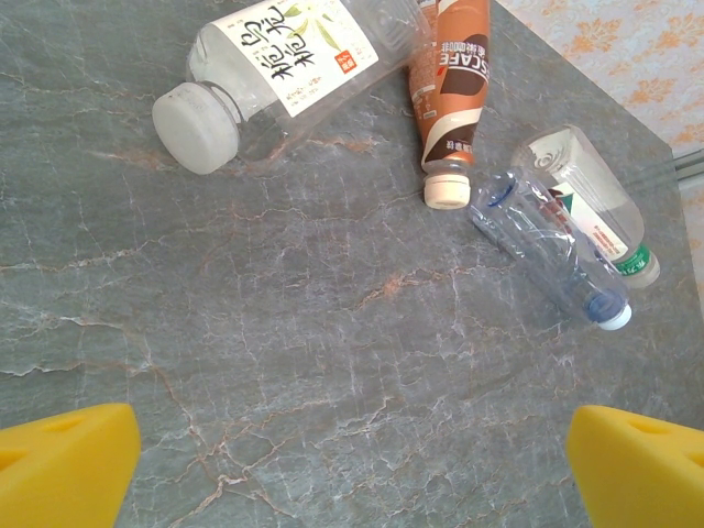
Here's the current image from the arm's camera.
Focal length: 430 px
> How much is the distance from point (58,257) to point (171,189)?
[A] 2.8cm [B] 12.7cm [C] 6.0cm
C
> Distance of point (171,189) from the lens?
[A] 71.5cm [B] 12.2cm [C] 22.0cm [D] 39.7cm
C
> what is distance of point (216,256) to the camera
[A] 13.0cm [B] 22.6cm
B
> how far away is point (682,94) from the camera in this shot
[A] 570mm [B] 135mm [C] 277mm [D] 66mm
A
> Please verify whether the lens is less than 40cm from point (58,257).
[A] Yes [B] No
A
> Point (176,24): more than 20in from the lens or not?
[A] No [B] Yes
A
